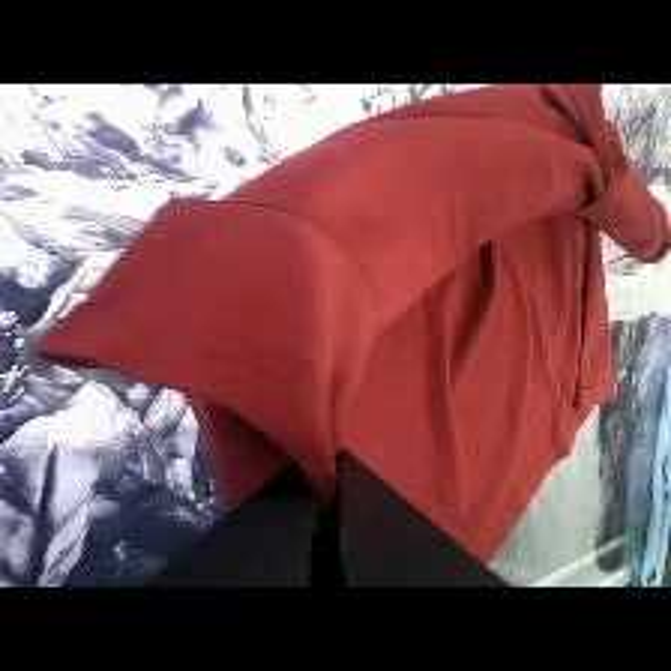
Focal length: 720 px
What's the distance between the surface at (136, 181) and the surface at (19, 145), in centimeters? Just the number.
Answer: 5.5
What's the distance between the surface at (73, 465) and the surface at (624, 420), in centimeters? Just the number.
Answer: 64.3
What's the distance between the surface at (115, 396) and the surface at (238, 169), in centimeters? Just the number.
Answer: 13.2
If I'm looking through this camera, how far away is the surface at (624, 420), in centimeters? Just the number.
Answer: 78.9
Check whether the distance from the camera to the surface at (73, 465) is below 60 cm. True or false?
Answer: true
